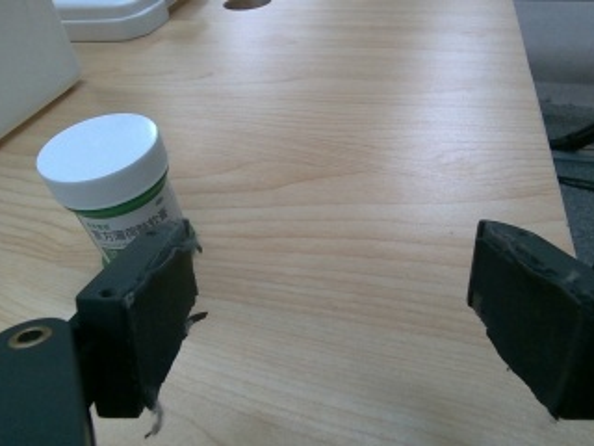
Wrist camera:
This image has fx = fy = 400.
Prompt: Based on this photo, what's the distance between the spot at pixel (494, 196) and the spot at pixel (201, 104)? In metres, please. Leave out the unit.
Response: 0.183

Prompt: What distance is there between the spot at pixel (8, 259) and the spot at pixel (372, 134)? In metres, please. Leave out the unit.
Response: 0.184

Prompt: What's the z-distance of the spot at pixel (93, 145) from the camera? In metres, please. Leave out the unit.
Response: 0.135

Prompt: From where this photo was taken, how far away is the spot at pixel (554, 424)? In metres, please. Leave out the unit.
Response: 0.109

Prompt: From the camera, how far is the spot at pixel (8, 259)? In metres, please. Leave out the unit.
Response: 0.175

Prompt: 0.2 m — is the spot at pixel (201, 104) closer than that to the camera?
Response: no

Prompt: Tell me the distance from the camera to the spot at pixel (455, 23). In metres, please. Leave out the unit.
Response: 0.323

